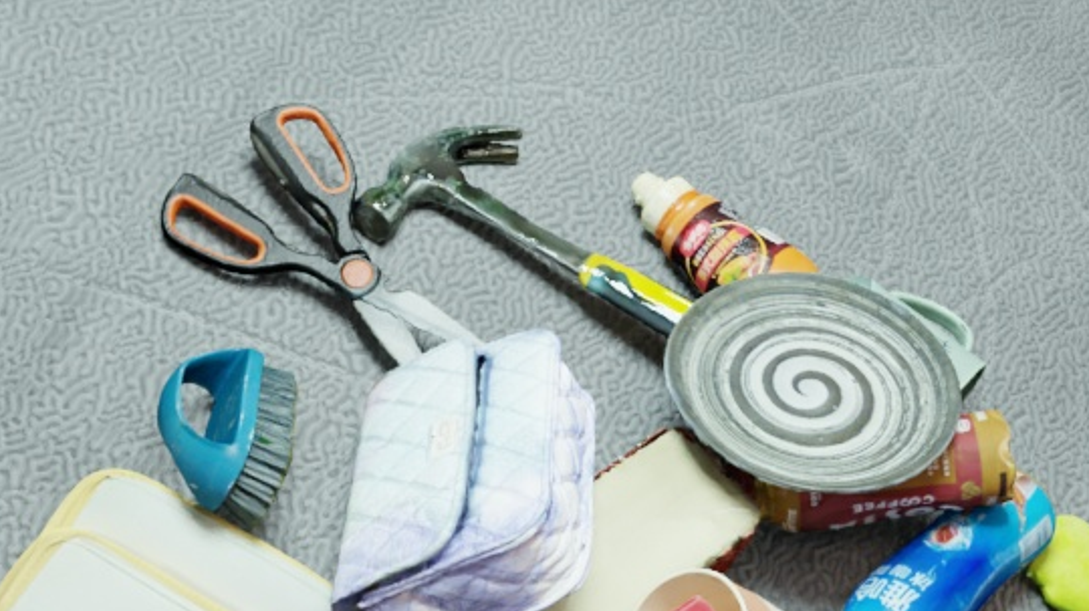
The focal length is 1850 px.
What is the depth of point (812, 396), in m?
1.090
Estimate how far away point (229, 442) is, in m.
0.972
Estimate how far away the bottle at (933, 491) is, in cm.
112.2
